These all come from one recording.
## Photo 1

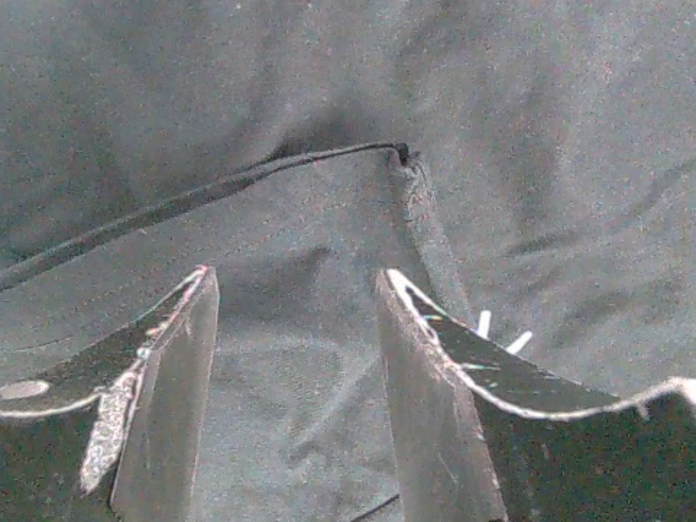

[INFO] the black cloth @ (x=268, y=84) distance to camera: 19 centimetres
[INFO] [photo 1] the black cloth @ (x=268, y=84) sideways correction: 1 centimetre to the left
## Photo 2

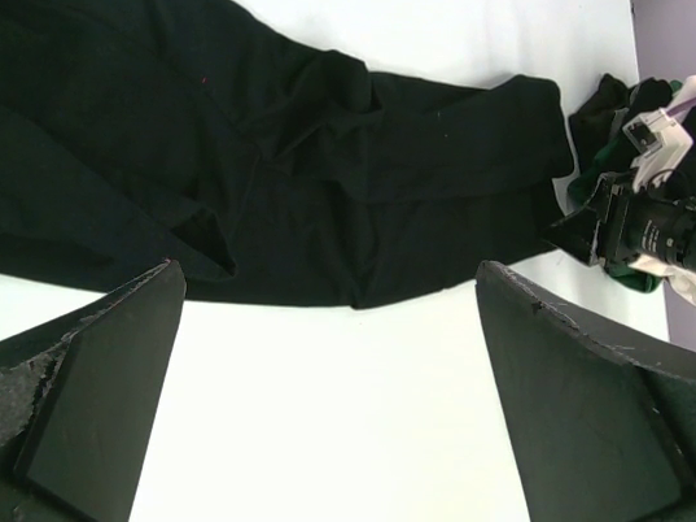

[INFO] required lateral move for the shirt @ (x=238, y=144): left
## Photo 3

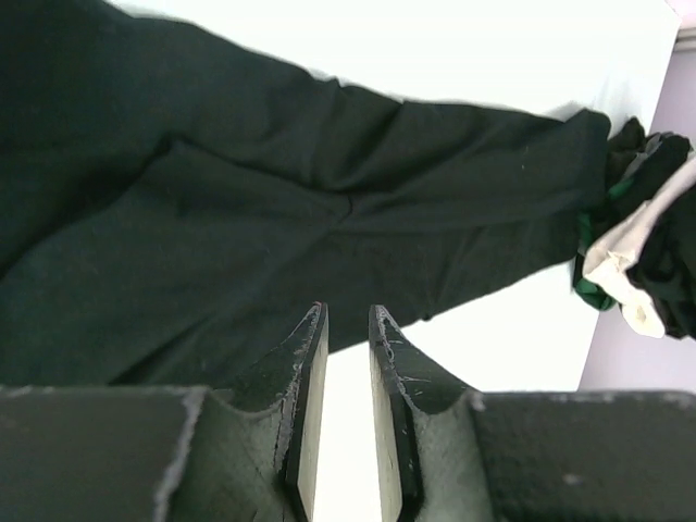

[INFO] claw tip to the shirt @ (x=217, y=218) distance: 13 centimetres
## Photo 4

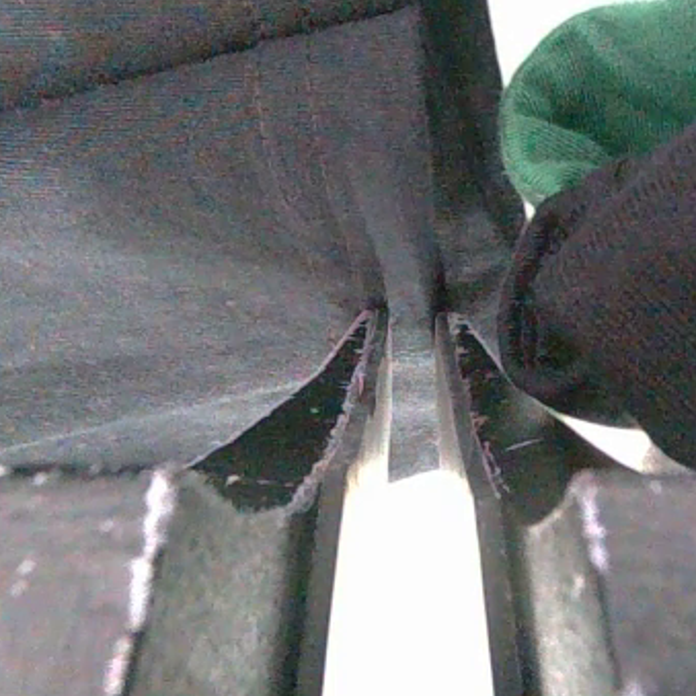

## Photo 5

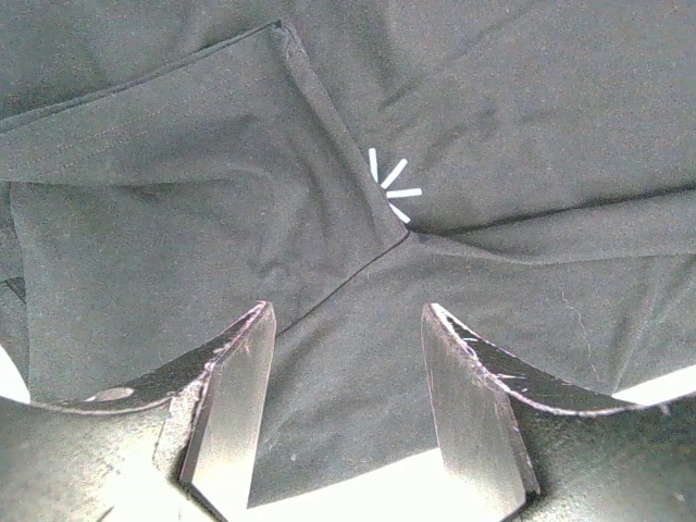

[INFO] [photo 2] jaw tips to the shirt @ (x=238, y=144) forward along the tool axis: 20 centimetres
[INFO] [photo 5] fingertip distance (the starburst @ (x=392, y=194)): 12 centimetres
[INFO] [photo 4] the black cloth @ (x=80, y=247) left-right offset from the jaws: 5 centimetres to the left
